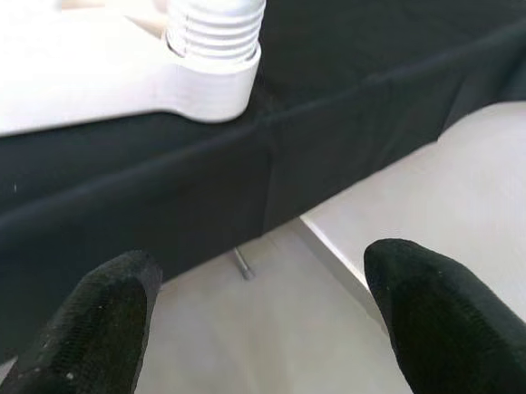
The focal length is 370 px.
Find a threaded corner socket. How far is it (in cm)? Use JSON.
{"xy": [215, 53], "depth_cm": 19.4}
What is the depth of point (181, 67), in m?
0.20
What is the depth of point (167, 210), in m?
0.25
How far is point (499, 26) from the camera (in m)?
0.39
